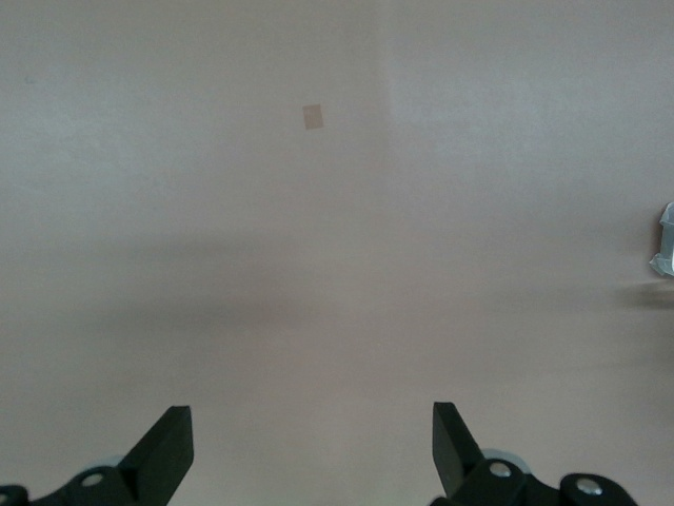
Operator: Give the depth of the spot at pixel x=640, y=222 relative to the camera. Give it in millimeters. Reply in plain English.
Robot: The spot at pixel x=640, y=222 appears at a camera distance of 562mm.
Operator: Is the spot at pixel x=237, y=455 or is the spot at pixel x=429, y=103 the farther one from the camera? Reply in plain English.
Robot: Of the two, the spot at pixel x=237, y=455 and the spot at pixel x=429, y=103, the farther is the spot at pixel x=237, y=455.
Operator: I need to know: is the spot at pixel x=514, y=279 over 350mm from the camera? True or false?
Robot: True.
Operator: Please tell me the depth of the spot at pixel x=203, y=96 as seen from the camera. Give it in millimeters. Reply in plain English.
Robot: The depth of the spot at pixel x=203, y=96 is 532mm.
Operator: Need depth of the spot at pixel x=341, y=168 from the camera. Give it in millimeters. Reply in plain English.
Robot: The spot at pixel x=341, y=168 appears at a camera distance of 550mm.
